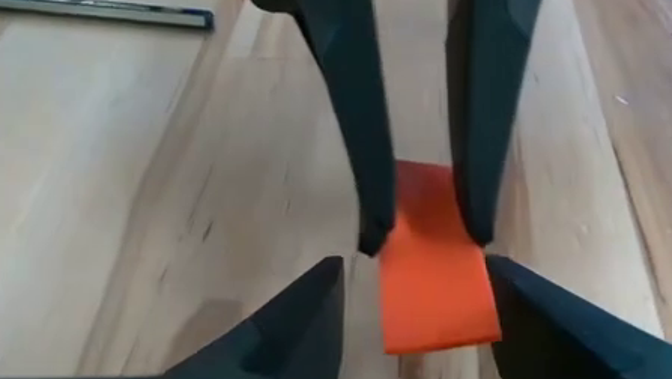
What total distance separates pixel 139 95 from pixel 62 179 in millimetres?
39

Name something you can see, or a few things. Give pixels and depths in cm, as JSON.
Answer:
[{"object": "red-orange crayon", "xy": [439, 278], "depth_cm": 8.9}]

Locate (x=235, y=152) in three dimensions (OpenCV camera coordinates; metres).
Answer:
(-0.031, -0.012, 0.156)

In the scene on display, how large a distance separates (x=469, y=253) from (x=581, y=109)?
91 millimetres

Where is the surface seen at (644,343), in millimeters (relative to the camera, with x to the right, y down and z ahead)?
(42, 21, 64)

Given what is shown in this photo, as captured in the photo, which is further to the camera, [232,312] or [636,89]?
[636,89]

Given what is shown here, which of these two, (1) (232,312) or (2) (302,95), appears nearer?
(1) (232,312)

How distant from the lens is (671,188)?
0.132 meters

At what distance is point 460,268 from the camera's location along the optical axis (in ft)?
0.294

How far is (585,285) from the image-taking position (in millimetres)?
119

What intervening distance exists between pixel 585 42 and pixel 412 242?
0.126m

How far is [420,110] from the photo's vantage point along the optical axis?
15.9cm

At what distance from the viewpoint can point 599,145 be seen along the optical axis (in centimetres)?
14.4

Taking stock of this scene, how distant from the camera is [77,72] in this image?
0.185m

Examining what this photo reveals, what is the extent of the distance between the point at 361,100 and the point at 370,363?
6.4cm

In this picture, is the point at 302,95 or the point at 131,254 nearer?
the point at 131,254

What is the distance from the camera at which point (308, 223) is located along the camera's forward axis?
0.452ft

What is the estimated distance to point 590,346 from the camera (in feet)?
0.208
